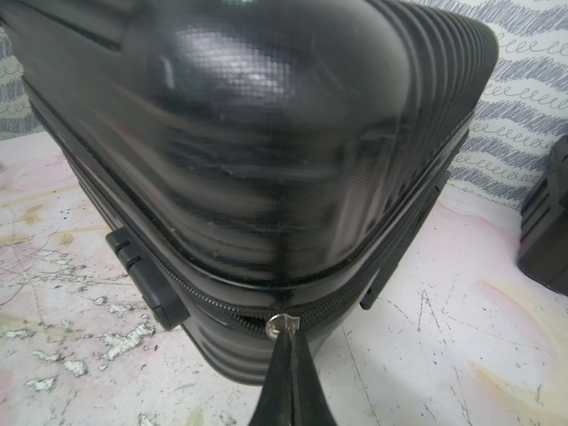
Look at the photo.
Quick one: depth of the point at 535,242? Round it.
28 centimetres from the camera.
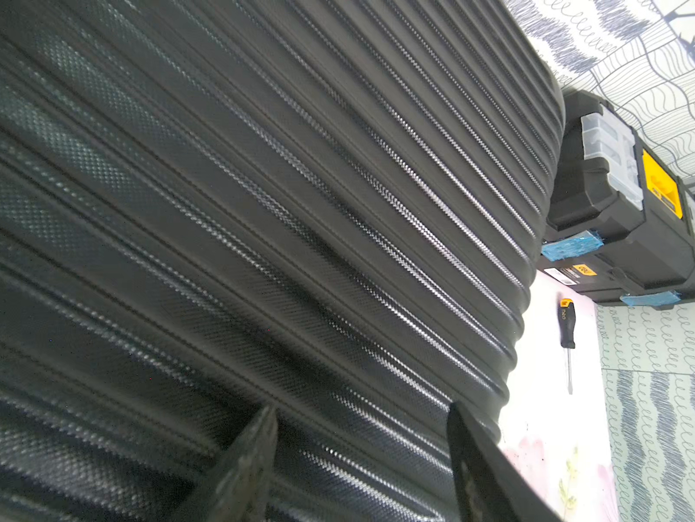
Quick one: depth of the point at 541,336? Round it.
51 centimetres from the camera.
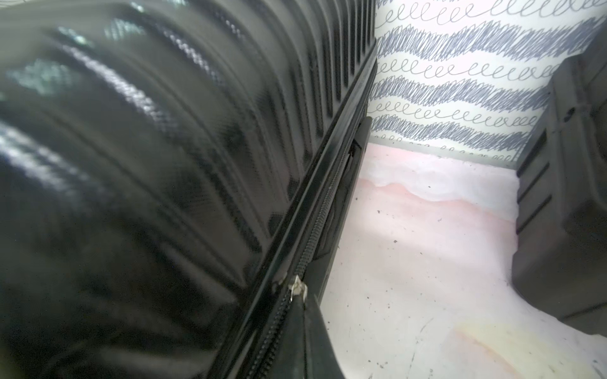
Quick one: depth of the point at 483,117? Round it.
28 centimetres from the camera.
